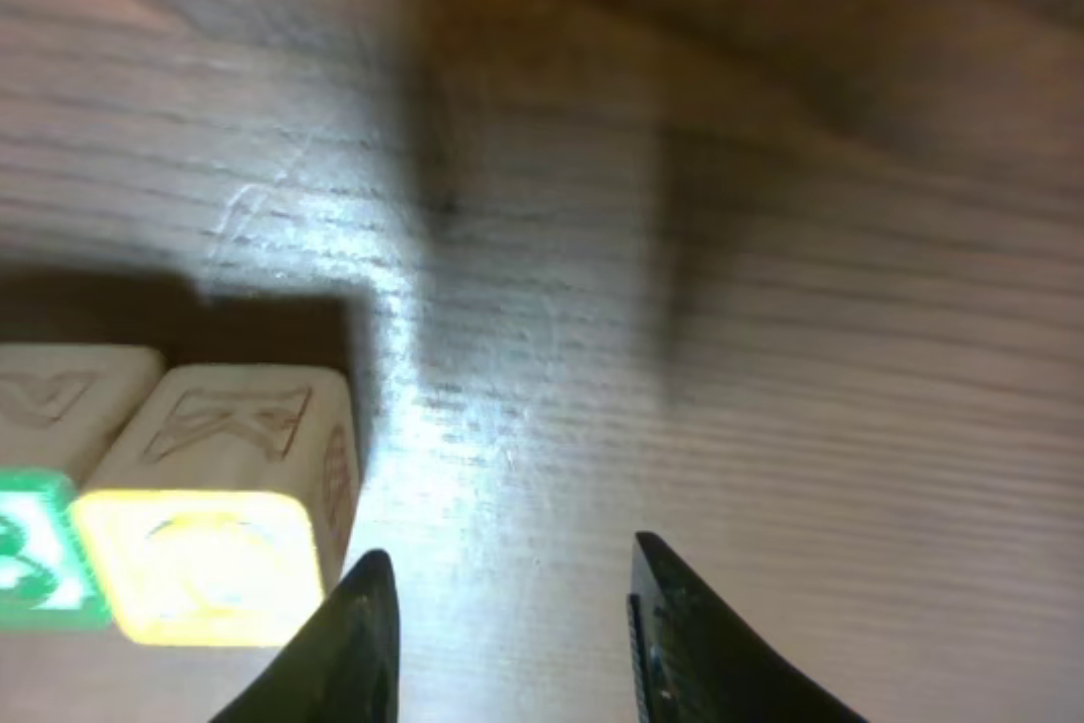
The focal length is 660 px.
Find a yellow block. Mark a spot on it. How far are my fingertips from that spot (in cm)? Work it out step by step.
Where the fingertips would meet: pixel (492, 596), depth ≈ 9.5 cm
Yellow block: pixel (205, 561), depth ≈ 8.8 cm
Ahead = object depth - fingertip depth = 8.8 - 9.5 = -0.7 cm
Right of the fingertips ≈ -3.8 cm
Down from the fingertips ≈ -0.7 cm
Total distance = √(ahead² + right² + down²) = √((-0.7)² + (-3.8)² + (-0.7)²) = 3.9 cm
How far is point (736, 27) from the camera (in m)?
0.083
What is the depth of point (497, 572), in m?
0.135
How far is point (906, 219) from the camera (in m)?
0.096
